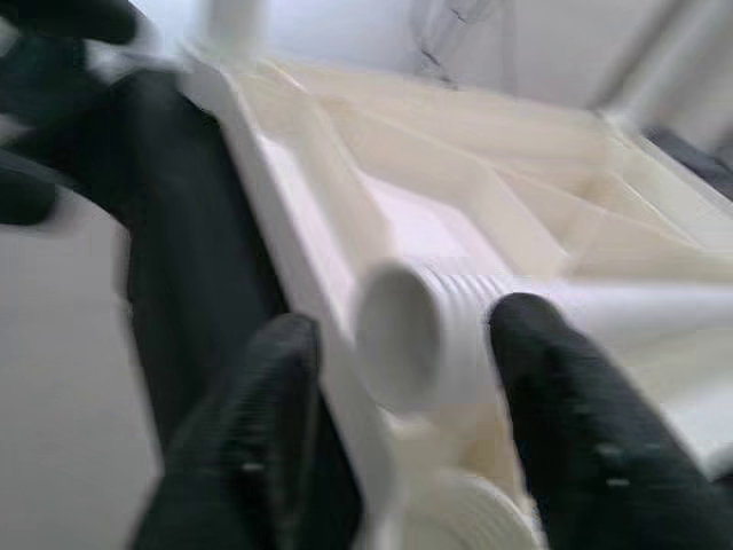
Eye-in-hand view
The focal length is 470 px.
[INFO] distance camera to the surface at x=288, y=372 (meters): 0.079
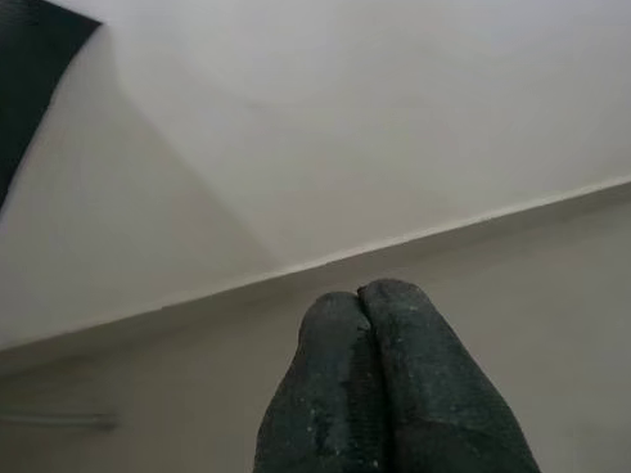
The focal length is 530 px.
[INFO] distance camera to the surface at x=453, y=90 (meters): 0.937
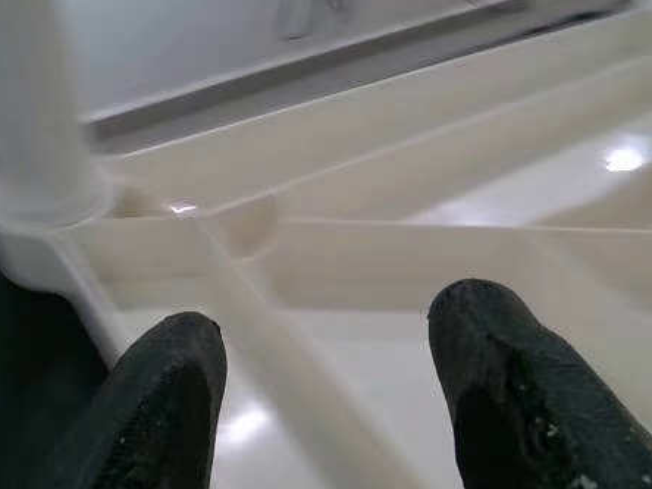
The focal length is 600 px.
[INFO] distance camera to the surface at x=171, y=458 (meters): 0.067
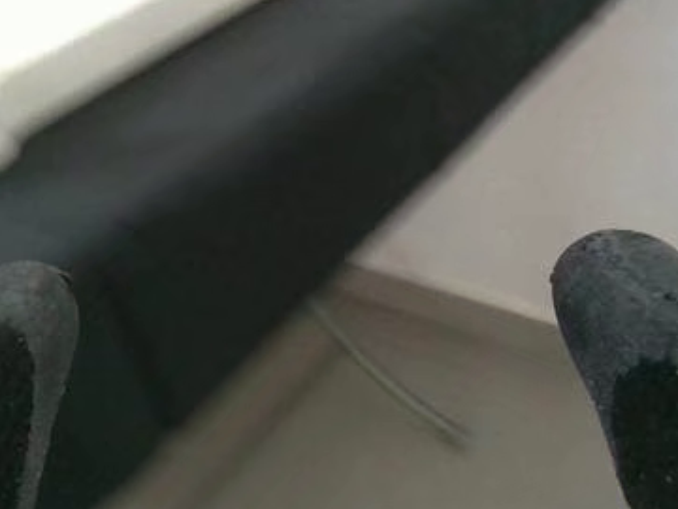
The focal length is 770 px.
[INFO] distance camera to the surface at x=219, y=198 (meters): 0.325
